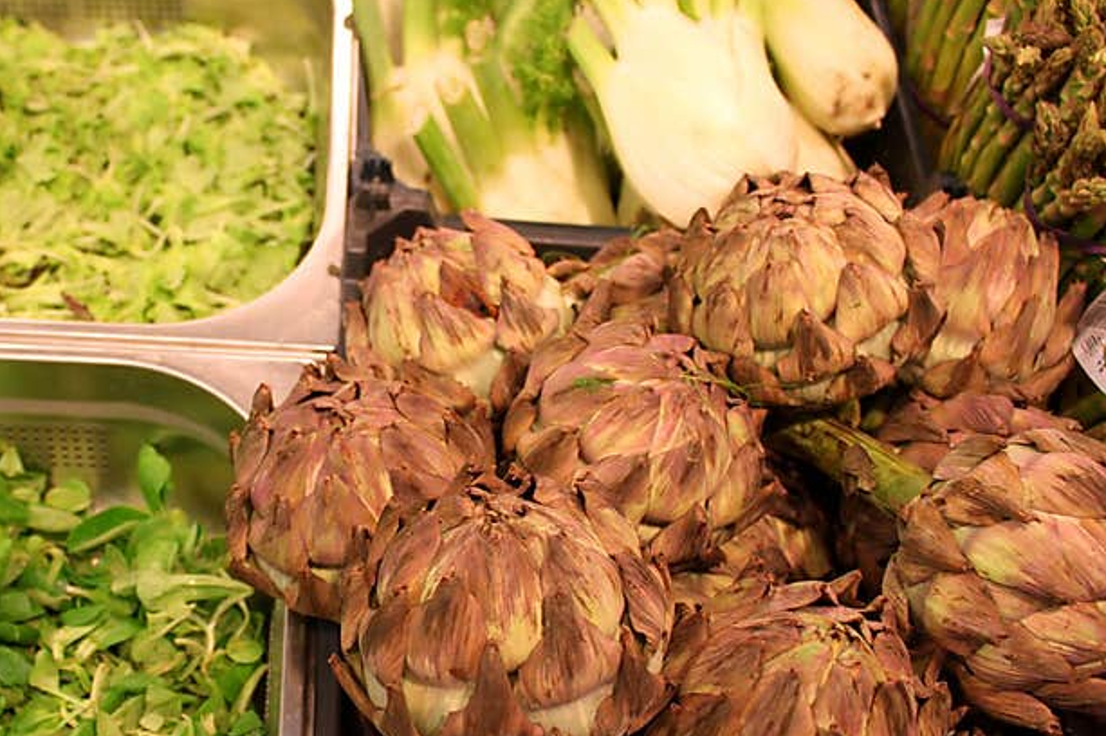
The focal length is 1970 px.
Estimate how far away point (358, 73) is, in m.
0.874
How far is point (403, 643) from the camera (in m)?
0.548
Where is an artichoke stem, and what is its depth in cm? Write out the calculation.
Location: (854, 462)
Endpoints: (783, 428), (921, 493)
Apparent span = sqrt((921 - 783)^2 + (493 - 428)^2) = 153 px
Actual span: about 4.7 cm
Depth = focal length * actual span / apparent span = 1970 * 4.7 / 153 = 60.5 cm
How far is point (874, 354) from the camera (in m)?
0.612
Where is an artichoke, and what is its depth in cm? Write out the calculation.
Location: (506, 630)
Endpoints: (343, 634), (668, 630)
Apparent span = sqrt((668 - 343)^2 + (634 - 630)^2) = 325 px
Actual span: about 9.0 cm
Depth = focal length * actual span / apparent span = 1970 * 9.0 / 325 = 54.6 cm
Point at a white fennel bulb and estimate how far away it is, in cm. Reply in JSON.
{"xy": [679, 80], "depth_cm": 77.6}
